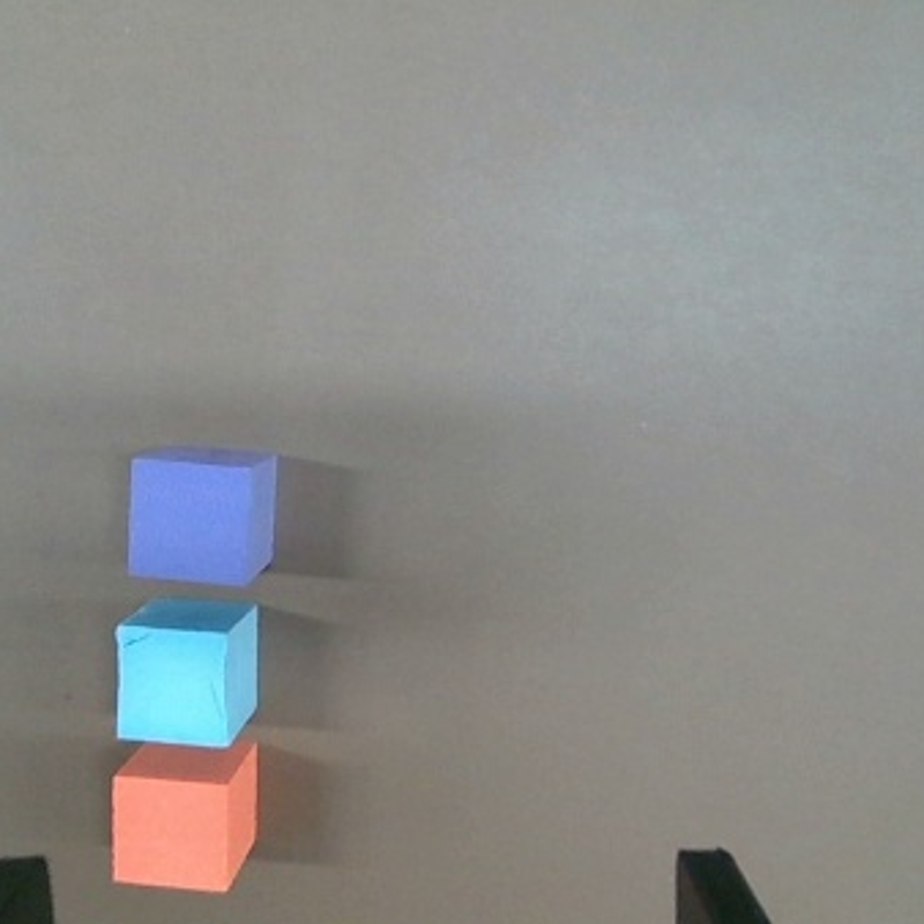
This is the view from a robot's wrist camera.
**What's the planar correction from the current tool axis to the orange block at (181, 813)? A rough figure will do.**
12 cm left / 15 cm down.

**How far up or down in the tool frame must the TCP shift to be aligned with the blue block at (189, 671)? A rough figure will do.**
8 cm down.

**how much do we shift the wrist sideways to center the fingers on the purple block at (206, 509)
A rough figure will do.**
10 cm left.

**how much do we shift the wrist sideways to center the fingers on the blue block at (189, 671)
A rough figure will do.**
11 cm left.

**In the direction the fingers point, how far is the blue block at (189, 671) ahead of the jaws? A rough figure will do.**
Approximately 36 cm.

